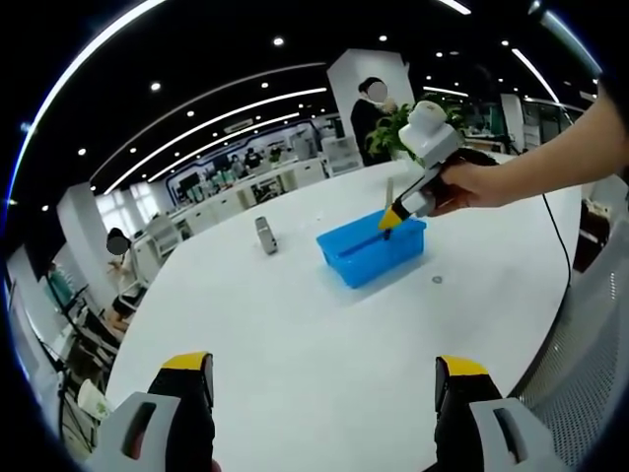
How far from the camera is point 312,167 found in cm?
270.6

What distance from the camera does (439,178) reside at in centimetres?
21.8

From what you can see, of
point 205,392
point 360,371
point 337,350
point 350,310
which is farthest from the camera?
point 350,310

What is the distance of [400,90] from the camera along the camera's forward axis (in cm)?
263.0

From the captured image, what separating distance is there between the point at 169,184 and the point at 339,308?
257.82 inches

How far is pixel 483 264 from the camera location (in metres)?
0.25

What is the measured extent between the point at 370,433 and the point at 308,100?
20.568 ft

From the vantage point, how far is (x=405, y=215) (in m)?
0.27

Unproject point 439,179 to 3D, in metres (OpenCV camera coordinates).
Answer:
(0.153, -0.074, 0.219)

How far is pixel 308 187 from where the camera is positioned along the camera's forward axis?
3.567 ft

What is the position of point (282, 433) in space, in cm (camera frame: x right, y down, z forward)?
(-3.6, 19.4, 13.5)

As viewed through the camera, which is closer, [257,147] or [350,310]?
[350,310]

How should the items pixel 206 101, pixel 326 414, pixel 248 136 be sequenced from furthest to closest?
1. pixel 248 136
2. pixel 206 101
3. pixel 326 414

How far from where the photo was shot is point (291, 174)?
2.80m

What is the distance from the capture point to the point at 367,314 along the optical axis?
0.833 feet

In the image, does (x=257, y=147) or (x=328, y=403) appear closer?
(x=328, y=403)

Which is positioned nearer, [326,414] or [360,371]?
[326,414]

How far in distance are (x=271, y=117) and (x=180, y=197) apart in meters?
3.33

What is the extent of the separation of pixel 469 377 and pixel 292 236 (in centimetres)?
52.2

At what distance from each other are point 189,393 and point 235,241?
66.8 cm

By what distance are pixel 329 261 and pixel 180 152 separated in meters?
6.36

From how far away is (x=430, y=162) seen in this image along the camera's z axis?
213mm

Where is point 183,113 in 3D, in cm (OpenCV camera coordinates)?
(-268.7, -257.4, 310.3)
